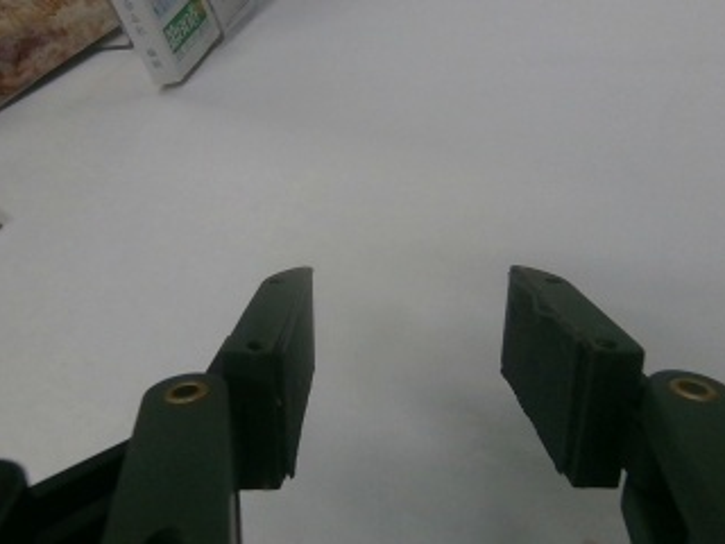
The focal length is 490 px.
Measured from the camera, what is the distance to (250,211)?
7.67 inches

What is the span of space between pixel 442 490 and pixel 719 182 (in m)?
0.126

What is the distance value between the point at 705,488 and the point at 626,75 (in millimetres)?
188

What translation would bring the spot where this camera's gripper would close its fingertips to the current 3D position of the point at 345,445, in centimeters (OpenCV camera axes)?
(-1.4, 3.7, 1.3)

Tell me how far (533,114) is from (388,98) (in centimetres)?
6.6

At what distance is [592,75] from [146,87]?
0.803ft

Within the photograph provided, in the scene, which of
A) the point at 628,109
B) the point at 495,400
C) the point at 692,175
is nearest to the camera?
the point at 495,400

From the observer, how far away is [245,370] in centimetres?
7.1

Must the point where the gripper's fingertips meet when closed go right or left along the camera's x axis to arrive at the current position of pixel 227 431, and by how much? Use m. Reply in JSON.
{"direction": "left", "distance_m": 0.026}

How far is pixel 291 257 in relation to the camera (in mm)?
173

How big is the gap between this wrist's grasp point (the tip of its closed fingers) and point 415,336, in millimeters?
32

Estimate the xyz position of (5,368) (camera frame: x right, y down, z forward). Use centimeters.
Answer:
(-12.3, 3.3, 17.0)

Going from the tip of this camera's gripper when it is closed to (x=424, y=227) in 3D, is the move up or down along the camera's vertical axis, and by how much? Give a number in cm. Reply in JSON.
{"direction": "up", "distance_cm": 2.2}

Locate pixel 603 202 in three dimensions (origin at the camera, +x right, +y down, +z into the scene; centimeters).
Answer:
(7.7, -2.2, 15.6)

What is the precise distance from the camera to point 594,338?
0.072 meters

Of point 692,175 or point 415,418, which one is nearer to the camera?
point 415,418

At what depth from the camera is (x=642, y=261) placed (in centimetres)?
14.0

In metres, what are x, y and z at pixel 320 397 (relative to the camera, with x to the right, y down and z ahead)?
(-0.012, 0.035, 0.136)

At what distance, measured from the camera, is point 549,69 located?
210 mm

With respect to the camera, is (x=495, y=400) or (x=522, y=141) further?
(x=522, y=141)

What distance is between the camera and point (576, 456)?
7.4 centimetres

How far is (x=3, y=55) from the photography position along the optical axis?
1.041 feet

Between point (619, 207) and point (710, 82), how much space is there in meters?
0.074

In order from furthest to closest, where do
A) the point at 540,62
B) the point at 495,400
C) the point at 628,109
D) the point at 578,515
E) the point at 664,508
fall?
the point at 540,62
the point at 628,109
the point at 495,400
the point at 578,515
the point at 664,508

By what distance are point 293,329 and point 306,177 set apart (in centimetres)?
13.0

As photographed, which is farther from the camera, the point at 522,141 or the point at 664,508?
the point at 522,141

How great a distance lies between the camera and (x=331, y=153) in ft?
0.680
